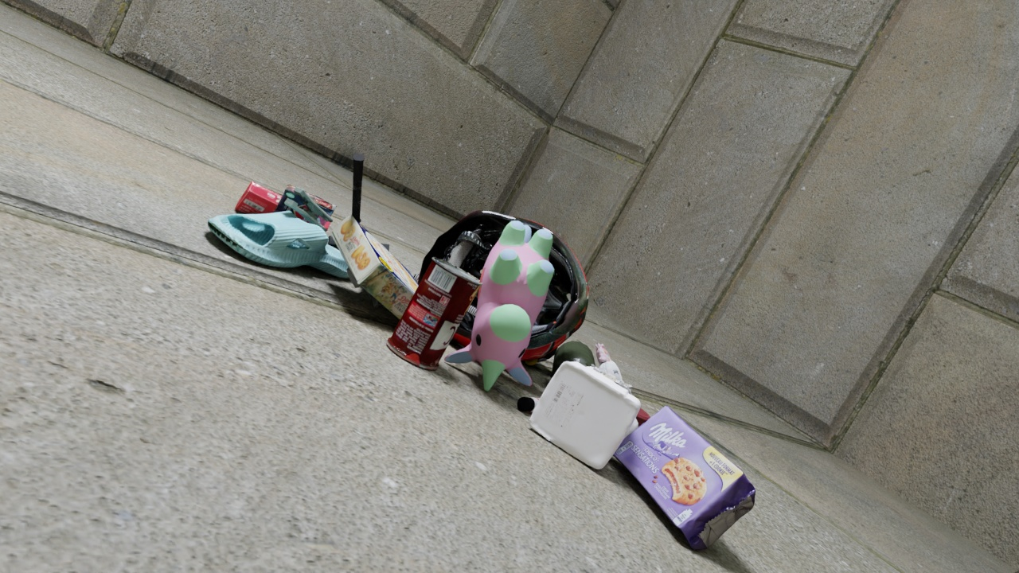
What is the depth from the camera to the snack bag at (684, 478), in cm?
85.3
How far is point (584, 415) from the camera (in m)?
0.86
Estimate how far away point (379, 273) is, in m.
0.99
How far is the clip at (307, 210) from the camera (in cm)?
102.9
